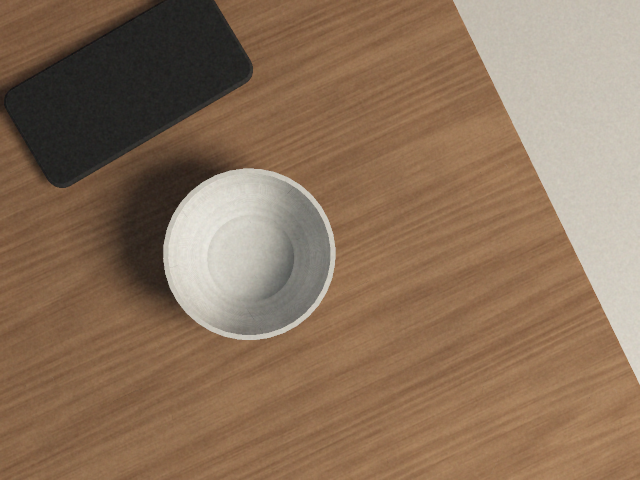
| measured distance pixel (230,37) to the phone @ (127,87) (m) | 0.073 |
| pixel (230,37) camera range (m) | 0.872 |
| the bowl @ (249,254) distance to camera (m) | 0.865 |
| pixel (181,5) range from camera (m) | 0.873 |
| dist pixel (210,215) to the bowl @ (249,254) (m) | 0.035 |
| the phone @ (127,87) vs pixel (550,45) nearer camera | phone @ (127,87) |
